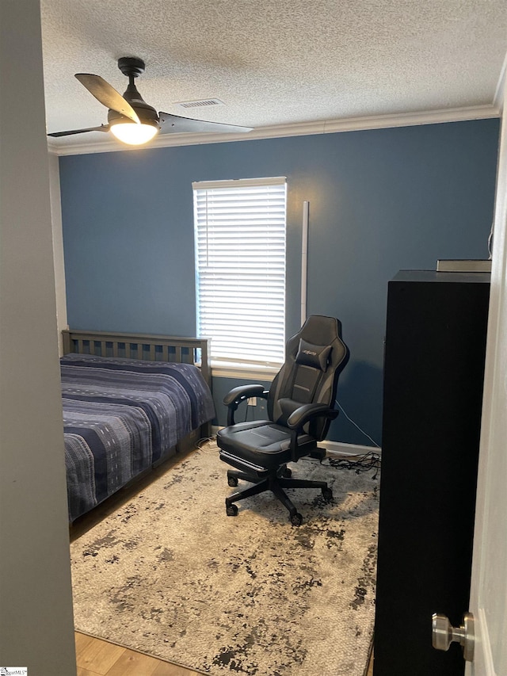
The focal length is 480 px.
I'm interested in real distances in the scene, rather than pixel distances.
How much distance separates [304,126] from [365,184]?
642mm

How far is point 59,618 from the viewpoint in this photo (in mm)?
1120

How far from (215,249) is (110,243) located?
1072mm

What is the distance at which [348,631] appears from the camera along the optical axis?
2.07m

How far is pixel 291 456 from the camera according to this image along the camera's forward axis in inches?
115

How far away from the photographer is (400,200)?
356cm

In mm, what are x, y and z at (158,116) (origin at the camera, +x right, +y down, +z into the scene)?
(-486, -1125, 2461)

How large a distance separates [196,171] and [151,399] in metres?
1.97

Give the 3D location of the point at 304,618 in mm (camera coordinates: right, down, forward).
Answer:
(226, 1241, 2139)

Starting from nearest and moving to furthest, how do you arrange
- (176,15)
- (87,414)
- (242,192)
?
(176,15) → (87,414) → (242,192)

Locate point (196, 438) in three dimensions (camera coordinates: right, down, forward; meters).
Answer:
(-0.49, 0.87, 4.16)

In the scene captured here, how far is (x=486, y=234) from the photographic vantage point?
3.40 metres

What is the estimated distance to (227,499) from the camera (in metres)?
3.00

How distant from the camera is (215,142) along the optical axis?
157 inches

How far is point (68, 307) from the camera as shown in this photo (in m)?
4.81

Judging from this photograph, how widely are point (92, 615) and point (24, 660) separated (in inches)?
50.8

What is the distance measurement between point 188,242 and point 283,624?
3.04 m

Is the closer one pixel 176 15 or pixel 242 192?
pixel 176 15

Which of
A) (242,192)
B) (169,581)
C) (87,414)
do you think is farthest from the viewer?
(242,192)

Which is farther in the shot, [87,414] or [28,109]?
[87,414]

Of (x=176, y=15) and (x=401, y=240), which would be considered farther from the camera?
(x=401, y=240)

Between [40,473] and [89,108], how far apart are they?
299cm

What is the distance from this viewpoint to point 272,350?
412cm
